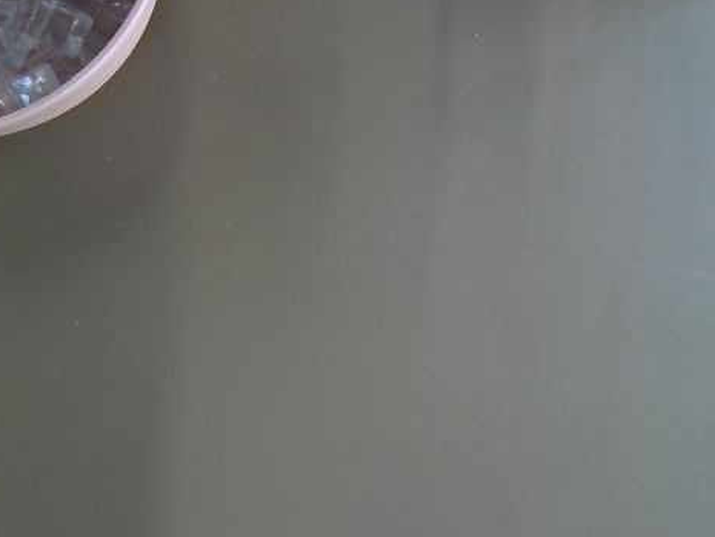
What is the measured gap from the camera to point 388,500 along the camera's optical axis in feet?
1.269

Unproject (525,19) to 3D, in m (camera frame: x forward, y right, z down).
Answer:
(0.398, 0.095, -0.141)

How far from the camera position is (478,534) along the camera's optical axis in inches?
15.39

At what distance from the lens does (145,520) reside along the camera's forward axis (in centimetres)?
37.6

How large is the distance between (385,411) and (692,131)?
0.782 ft

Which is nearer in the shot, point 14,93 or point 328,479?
point 14,93

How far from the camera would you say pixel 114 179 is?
0.378 metres

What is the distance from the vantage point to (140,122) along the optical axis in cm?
37.9

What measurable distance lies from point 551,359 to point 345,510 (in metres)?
0.140

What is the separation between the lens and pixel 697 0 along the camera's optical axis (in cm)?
40.7

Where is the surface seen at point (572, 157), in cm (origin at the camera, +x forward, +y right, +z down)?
(39.9, 12.2, -6.3)

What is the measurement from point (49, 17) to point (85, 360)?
0.558ft

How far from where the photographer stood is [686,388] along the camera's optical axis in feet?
1.320

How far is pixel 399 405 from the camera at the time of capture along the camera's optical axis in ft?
1.274

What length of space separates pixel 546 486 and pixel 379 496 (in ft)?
0.307

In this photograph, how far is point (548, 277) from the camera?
0.396 metres

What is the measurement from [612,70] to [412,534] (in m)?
0.283

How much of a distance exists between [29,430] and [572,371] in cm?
29.2

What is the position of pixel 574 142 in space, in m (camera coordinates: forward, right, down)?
(0.399, 0.123, -0.072)
